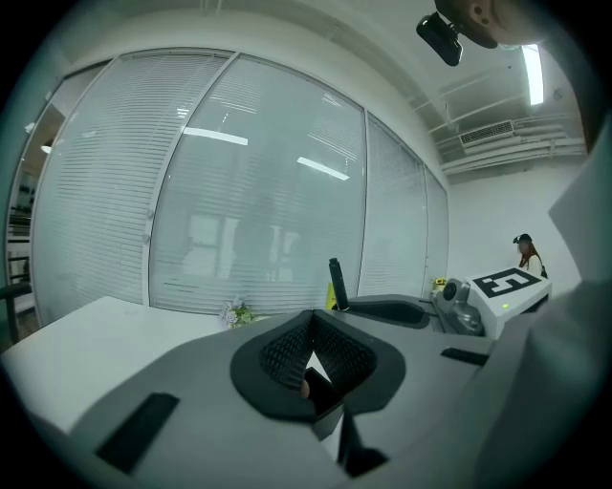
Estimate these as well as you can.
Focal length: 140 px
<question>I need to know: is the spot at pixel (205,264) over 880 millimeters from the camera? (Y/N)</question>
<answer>N</answer>
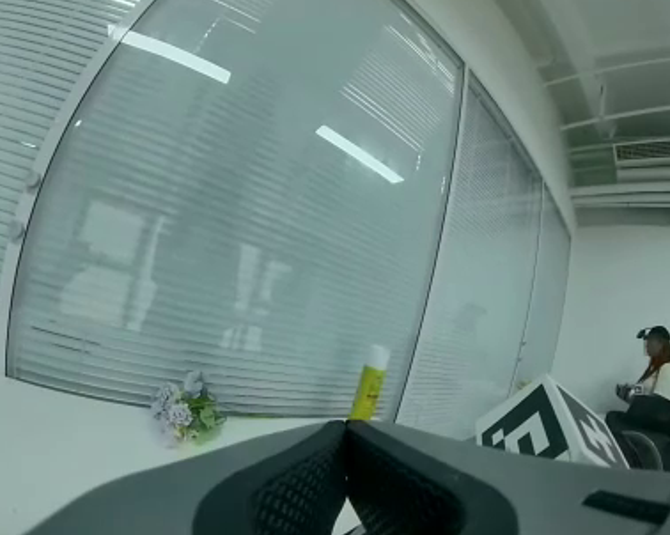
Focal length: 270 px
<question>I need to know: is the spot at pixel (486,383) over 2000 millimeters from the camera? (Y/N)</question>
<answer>N</answer>
